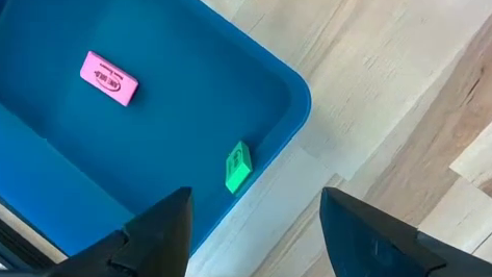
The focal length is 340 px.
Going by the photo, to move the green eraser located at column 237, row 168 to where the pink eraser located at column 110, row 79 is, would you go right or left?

left

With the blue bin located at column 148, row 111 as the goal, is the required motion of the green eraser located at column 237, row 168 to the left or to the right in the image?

left

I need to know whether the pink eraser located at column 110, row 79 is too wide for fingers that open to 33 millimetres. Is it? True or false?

false

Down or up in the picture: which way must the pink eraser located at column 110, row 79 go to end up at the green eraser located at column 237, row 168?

down

